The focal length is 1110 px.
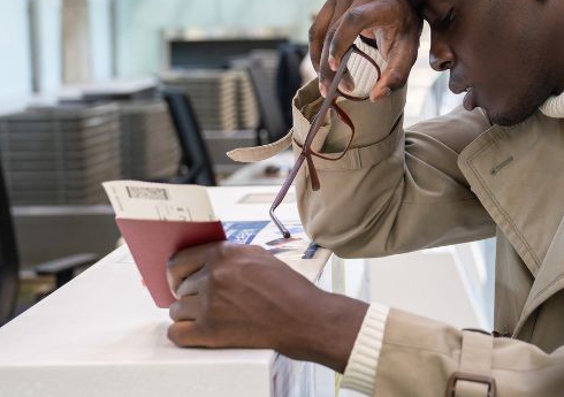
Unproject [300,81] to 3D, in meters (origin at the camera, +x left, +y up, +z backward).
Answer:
(-0.16, 0.97, -9.18)

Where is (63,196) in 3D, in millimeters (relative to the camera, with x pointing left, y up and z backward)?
(1357, 18, -7118)

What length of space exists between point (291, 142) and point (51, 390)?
2.04 feet

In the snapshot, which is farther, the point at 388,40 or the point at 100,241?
the point at 100,241

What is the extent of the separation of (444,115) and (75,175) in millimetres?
5544

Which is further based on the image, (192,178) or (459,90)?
(192,178)

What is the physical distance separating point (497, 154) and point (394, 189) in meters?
0.17

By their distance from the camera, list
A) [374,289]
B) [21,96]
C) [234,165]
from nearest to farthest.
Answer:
1. [374,289]
2. [234,165]
3. [21,96]

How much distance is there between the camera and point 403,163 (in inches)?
61.1

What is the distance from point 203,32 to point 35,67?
29.1ft

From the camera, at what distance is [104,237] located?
6.96 meters

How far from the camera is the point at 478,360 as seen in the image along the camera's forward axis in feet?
3.44

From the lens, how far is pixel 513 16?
4.21ft

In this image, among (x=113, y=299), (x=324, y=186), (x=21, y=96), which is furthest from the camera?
(x=21, y=96)

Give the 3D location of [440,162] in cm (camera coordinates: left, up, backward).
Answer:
(-23, 5, -163)

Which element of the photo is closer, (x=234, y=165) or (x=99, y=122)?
(x=99, y=122)

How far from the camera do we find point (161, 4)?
72.3 feet

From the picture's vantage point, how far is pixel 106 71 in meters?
19.9

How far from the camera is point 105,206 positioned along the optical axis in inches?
277

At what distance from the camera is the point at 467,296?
3.05m

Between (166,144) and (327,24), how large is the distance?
7.29 m

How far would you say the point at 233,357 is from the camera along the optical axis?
1.04 m

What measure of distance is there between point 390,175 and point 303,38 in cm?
2100
